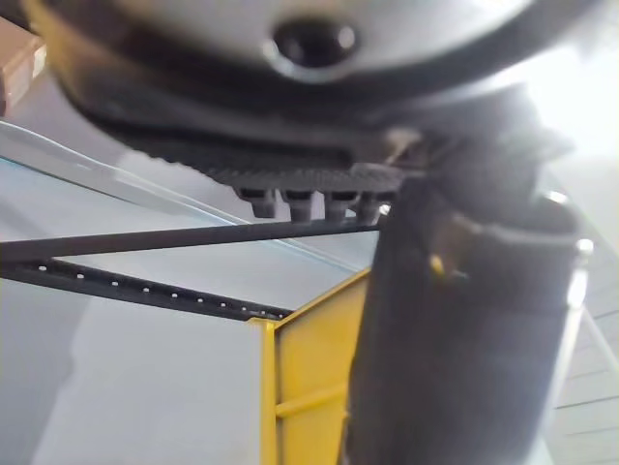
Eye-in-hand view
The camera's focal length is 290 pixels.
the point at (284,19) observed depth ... 3.9 cm
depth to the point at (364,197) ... 8.6 cm
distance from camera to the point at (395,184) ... 6.1 cm
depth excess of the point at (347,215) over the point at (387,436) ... 17.7 cm
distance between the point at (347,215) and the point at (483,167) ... 18.7 cm
